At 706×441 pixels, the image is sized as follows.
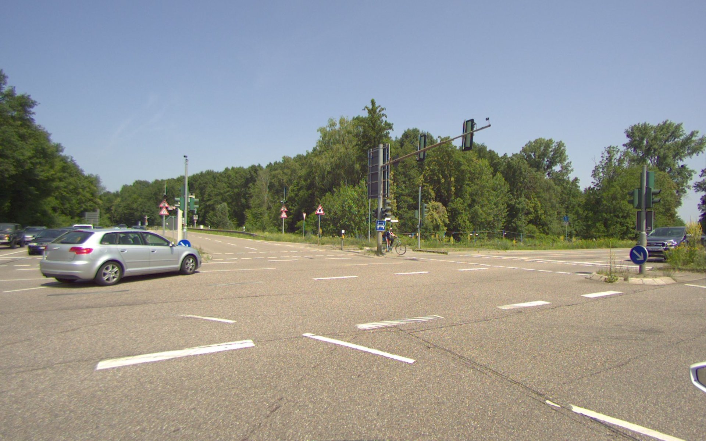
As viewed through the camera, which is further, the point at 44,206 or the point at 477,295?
the point at 44,206

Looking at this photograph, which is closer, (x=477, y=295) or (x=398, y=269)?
(x=477, y=295)

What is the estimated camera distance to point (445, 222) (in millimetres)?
63971

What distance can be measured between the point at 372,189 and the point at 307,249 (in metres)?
5.61

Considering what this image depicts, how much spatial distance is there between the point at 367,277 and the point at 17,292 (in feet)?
26.5

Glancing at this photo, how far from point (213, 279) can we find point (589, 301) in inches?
352

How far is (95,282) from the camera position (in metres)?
9.11

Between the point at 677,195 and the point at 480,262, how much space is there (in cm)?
7964

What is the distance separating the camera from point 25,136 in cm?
4194

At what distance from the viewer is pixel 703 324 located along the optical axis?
5.85m

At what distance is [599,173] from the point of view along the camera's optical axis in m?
62.3

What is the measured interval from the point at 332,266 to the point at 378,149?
10.3 m

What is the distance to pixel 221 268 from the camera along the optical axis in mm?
12509

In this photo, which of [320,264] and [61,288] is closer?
[61,288]

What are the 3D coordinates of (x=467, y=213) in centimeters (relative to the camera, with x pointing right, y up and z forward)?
(2037, 167, 6578)

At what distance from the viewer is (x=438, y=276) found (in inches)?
429

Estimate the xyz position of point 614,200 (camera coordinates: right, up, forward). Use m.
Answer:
(42.56, 3.67, 59.43)

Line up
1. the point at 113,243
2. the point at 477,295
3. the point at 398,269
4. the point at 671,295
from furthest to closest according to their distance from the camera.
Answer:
the point at 398,269, the point at 113,243, the point at 671,295, the point at 477,295

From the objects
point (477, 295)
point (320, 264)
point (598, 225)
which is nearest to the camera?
point (477, 295)

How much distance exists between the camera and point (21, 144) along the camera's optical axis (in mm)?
40888

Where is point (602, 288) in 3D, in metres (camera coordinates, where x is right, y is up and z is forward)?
(6.05, -1.54, 8.88)

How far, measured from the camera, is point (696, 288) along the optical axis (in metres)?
9.20

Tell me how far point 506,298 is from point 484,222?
64.9m
